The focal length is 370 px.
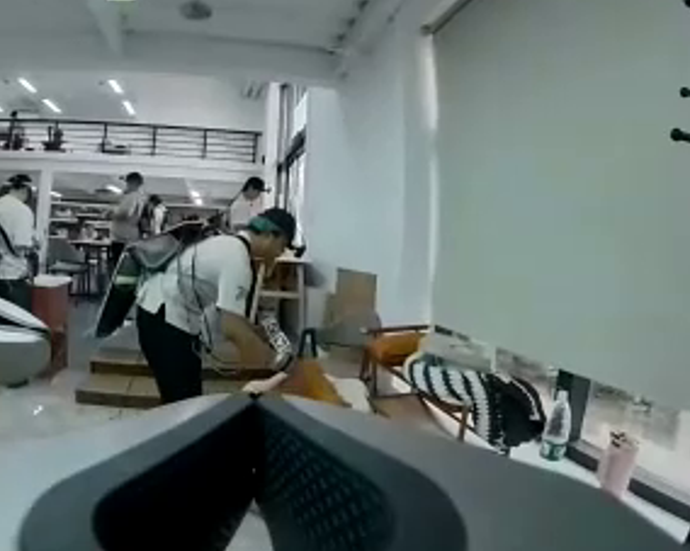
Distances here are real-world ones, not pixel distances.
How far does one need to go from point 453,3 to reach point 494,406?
2.036m

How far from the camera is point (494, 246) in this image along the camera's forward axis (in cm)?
174.7

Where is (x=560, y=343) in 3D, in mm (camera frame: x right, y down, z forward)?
(837, 274, 1389)

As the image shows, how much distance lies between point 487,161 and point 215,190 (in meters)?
3.350

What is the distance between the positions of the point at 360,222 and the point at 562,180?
5.160 ft

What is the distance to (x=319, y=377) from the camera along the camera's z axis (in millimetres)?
1928

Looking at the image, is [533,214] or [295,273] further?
[295,273]

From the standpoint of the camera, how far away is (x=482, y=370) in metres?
1.300

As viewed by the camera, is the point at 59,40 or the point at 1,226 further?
the point at 59,40

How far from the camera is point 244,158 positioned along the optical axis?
421.9 cm

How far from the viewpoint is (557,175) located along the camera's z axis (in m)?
1.380

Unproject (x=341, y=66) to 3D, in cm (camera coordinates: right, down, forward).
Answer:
(2.7, -182.1, 292.1)

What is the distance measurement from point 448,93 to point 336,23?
1.240m

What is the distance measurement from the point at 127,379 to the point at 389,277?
6.475 feet

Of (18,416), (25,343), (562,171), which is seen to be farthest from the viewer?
(18,416)

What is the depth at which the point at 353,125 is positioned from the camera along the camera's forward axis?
2852mm

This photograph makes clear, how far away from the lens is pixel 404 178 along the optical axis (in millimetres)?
2155

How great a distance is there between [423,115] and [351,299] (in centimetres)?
142.5

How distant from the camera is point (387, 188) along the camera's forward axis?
2348 millimetres

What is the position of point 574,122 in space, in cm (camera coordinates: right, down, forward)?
(90.5, -54.9, 127.3)

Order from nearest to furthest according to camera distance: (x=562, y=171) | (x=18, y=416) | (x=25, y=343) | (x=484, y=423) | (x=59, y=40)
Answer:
(x=25, y=343)
(x=484, y=423)
(x=562, y=171)
(x=18, y=416)
(x=59, y=40)

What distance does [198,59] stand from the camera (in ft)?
8.539

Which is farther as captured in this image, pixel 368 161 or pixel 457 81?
pixel 368 161
